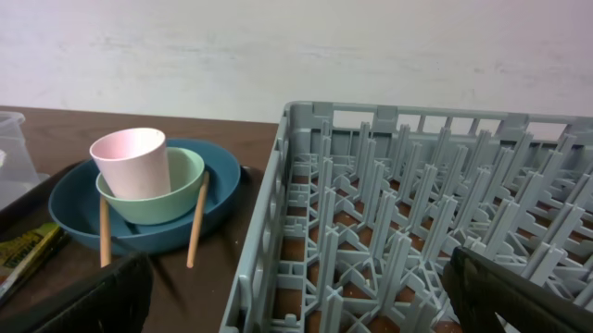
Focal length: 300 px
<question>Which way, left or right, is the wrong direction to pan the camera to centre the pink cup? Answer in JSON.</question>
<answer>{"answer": "right"}</answer>
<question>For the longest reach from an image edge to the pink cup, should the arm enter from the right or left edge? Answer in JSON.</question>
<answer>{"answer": "right"}</answer>
